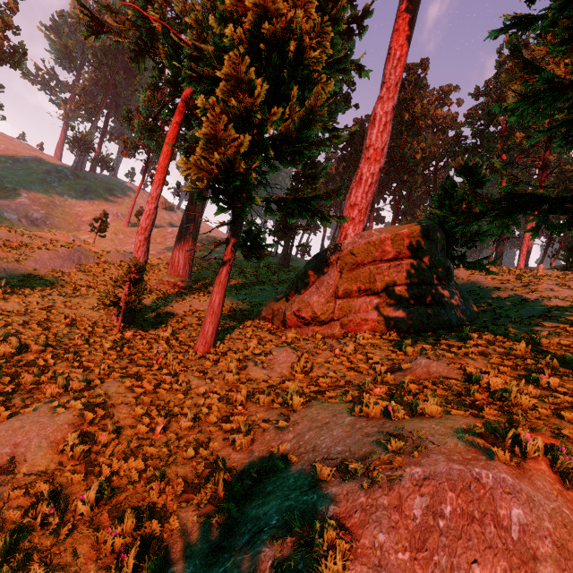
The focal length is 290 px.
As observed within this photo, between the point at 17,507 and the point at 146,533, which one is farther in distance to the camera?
the point at 17,507

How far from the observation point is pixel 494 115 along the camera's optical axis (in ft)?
128

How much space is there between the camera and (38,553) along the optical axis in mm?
4121

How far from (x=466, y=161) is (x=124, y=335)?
2056cm

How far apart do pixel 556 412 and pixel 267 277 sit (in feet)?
87.3

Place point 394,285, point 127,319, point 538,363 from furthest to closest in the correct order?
point 127,319, point 394,285, point 538,363

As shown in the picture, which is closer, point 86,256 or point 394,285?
point 394,285

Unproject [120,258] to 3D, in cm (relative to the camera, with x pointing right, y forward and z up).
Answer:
(-1597, 2755, 271)

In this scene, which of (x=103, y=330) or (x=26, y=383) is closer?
(x=26, y=383)

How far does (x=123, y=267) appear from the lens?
981 inches

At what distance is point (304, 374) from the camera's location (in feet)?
30.5

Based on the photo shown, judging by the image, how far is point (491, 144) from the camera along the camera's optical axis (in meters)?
38.0

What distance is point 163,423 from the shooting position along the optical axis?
6723 millimetres

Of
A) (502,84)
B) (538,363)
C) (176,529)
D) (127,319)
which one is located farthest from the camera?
(502,84)

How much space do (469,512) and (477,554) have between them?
0.34m

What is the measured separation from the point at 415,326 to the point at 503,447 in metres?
9.64

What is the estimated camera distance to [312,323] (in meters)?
14.1

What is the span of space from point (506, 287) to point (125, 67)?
89.0 metres

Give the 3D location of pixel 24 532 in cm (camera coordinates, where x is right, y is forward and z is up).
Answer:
(-405, 443, -380)

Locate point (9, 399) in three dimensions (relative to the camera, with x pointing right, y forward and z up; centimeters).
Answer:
(-755, 780, -309)

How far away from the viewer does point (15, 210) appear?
4238 centimetres

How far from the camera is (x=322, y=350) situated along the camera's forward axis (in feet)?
35.0

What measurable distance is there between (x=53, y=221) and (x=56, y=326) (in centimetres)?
4345
